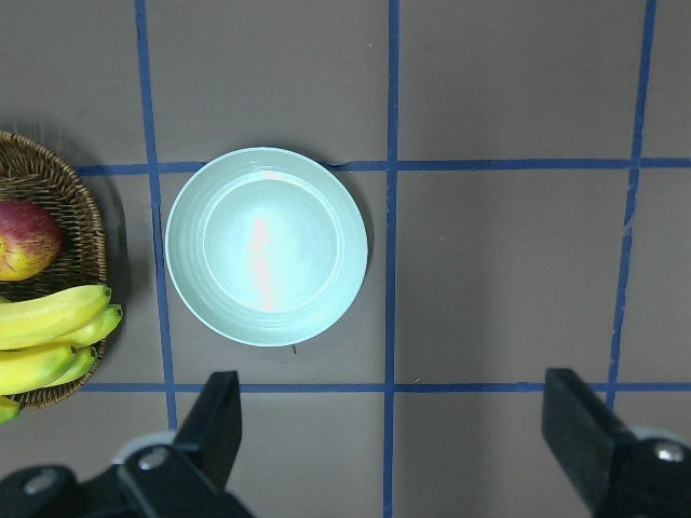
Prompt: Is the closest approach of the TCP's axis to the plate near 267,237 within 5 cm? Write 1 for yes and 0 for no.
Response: 0

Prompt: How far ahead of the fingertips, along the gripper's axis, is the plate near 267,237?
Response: 13.8 in

